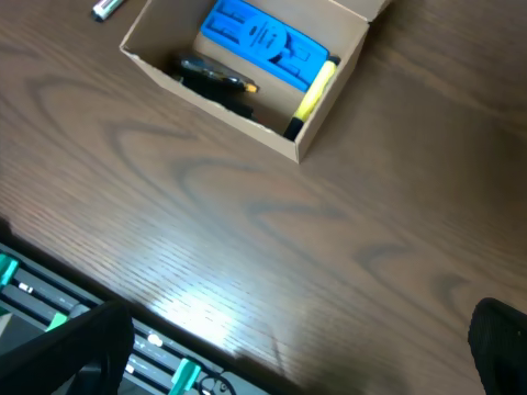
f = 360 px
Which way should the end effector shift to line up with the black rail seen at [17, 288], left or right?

left

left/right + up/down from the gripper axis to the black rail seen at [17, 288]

31 centimeters left; 18 centimeters down

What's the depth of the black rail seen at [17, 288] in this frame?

~39 centimeters

